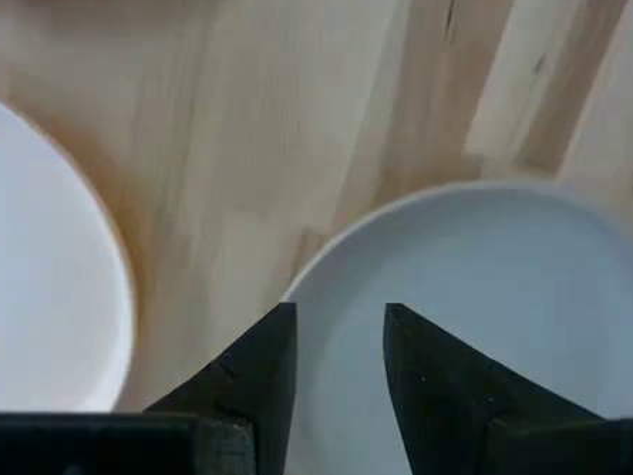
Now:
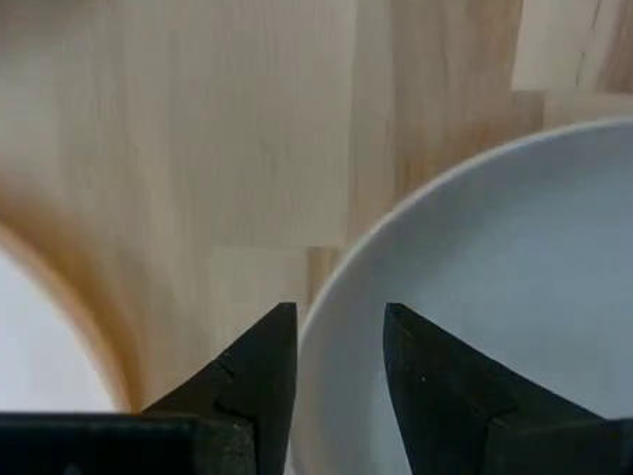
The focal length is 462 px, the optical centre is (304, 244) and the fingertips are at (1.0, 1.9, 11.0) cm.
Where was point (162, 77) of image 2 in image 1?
[231, 82]
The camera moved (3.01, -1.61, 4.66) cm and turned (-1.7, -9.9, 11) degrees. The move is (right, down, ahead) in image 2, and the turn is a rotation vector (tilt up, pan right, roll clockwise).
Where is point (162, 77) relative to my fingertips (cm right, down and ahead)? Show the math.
Match in image 1: (231, 82)
Lens distortion: small
With the camera's turn undone = (231, 82) rotated by (1.7, 9.9, -11) degrees = (280, 79)
Shift in x = 280 − 162 = 118 px
Pixels from centre = 280 − 304 = -24 px
Depth = (focal length × move right − pixels from centre × move ahead) ÷ shift = (462 × 3.01 − (-24) × 4.66) ÷ 118 = (1390.62 − (-111.84)) ÷ 118 = 1502.46 ÷ 118 = 12.7 cm
Right of the camera = (x − centre x) × depth ÷ focal length = (162 − 304) × 12.7 ÷ 462 = -3.9 cm
Down from the camera = (y − centre y) × depth ÷ focal length = (77 − 244) × 12.7 ÷ 462 = -4.6 cm
Offset = (right, down, depth) − fingertips = (-3.9, -4.6, 12.7) − (1.0, 1.9, 11.0) = (-4.9, -6.5, 1.7) cm
Would the fingertips close on that exact spot? no
